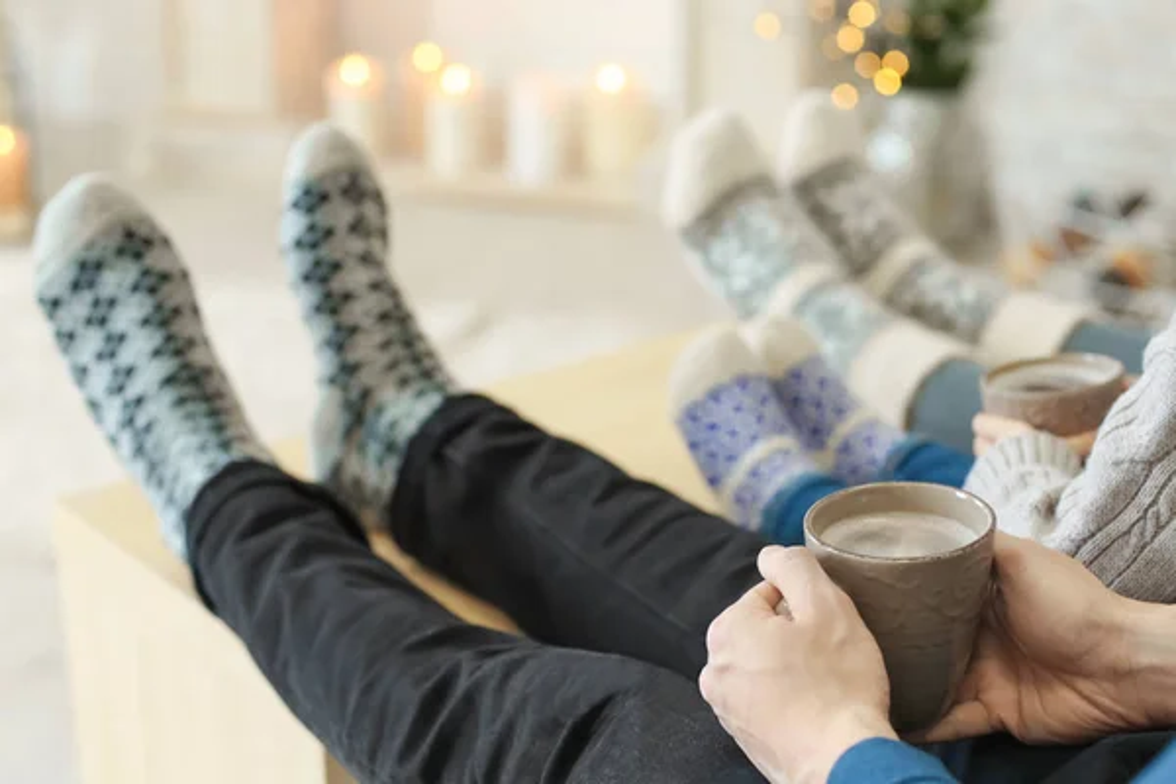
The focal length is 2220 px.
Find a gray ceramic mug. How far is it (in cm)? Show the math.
Position in the image: (914, 587)
Edges: (890, 483), (941, 716)
Apparent span = √((941 - 890)² + (716 - 483)²) = 239 px
Physical span ≈ 10.4 cm
Depth = focal length × physical span / apparent span = 2220 × 10.4 / 239 = 96.6 cm
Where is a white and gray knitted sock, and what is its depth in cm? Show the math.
Position in the image: (353, 322)
Edges: (322, 126), (385, 506)
Apparent span = √((385 - 322)² + (506 - 126)²) = 385 px
Physical span ≈ 24.0 cm
Depth = focal length × physical span / apparent span = 2220 × 24.0 / 385 = 138.4 cm
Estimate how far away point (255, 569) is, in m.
1.169
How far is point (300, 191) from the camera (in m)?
1.409
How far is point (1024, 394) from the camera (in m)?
1.196
